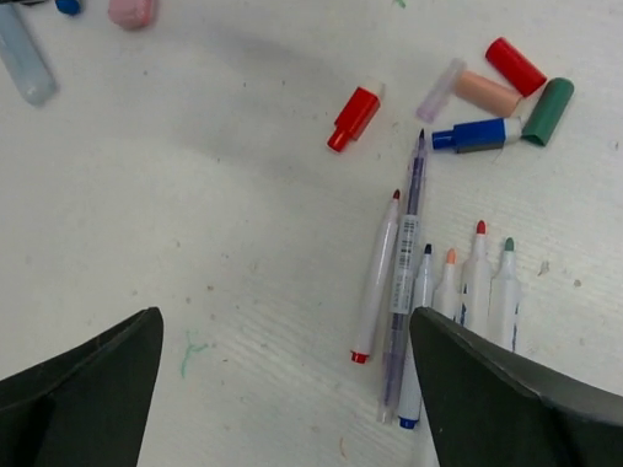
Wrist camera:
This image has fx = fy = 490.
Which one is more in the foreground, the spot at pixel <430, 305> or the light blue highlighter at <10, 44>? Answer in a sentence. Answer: The nearer to the camera, of the spot at pixel <430, 305> and the light blue highlighter at <10, 44>, is the spot at pixel <430, 305>.
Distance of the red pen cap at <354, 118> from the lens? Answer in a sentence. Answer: The distance between the lens and the red pen cap at <354, 118> is 25cm.
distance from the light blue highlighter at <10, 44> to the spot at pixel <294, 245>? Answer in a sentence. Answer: The distance from the light blue highlighter at <10, 44> to the spot at pixel <294, 245> is 25cm.
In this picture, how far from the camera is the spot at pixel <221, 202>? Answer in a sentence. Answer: From the lens, the spot at pixel <221, 202> is about 28cm away.
